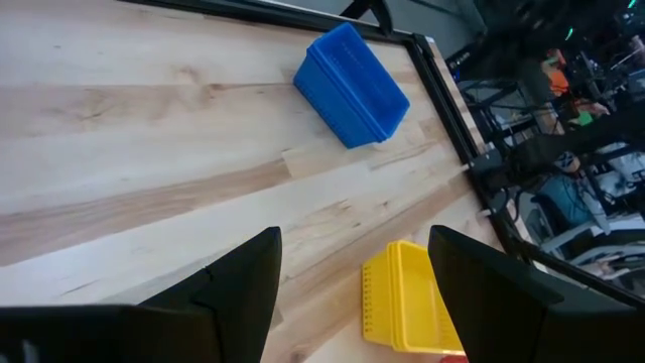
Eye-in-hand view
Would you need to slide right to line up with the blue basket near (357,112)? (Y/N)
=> Y
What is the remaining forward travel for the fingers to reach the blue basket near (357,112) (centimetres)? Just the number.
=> 32.0
